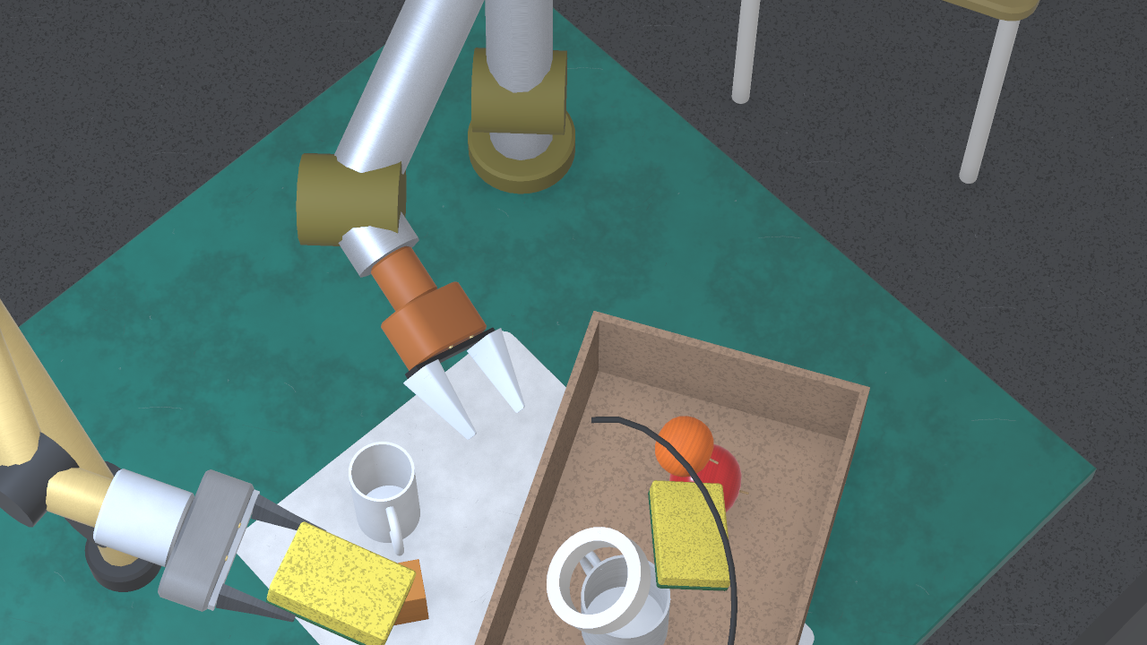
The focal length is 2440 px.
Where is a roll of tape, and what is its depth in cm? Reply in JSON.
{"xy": [566, 568], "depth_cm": 245.6}
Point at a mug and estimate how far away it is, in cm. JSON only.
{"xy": [384, 493], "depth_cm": 259.5}
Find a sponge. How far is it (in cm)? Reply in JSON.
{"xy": [340, 586], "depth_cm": 215.2}
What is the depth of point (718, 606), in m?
2.534
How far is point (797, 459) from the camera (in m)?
2.615
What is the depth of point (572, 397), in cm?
252.2
